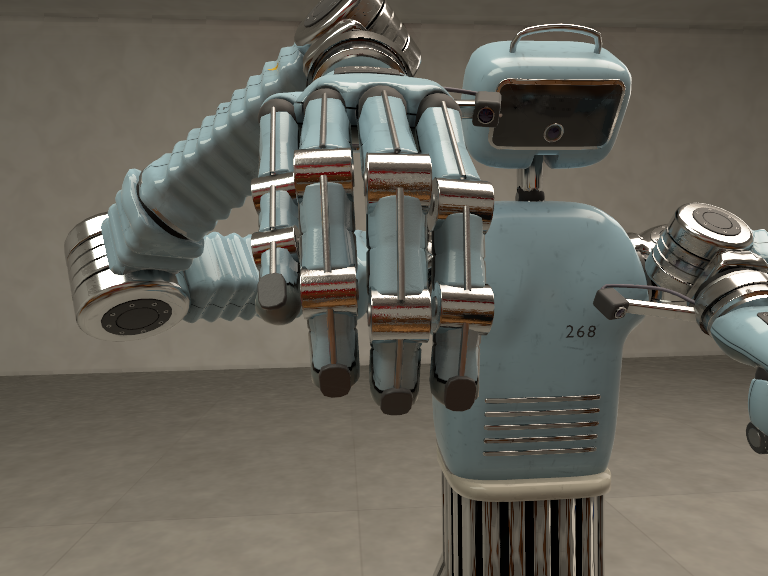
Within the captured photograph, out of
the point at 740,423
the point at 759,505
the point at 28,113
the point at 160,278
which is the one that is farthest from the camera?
the point at 28,113

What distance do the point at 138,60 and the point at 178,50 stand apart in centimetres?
48.2

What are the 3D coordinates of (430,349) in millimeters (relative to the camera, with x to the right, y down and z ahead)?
(581, 768, 6706)

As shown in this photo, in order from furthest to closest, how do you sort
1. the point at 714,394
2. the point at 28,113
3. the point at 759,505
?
the point at 28,113, the point at 714,394, the point at 759,505

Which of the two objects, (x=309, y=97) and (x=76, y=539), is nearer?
(x=309, y=97)

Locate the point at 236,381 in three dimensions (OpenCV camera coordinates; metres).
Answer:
(-1.581, 1.002, 5.754)

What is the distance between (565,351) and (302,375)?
556.5 cm

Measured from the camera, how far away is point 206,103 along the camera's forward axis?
643.4 centimetres

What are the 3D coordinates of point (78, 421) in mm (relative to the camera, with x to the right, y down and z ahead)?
(-2408, 1052, 4232)

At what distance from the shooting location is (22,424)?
417.1cm

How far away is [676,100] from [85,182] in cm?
738.4

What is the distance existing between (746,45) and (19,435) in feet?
29.400

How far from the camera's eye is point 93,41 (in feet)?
20.738

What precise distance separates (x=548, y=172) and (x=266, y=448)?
5.006 metres

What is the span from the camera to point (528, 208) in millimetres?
664

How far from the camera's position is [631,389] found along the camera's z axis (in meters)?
5.045

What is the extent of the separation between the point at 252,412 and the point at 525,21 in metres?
5.585

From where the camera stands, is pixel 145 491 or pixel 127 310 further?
pixel 145 491

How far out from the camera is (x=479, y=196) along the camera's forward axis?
0.162 meters

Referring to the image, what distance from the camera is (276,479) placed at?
9.681ft

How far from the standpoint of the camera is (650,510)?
2.492 meters

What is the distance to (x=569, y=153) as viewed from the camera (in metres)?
0.652

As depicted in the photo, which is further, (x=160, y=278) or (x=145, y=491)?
(x=145, y=491)
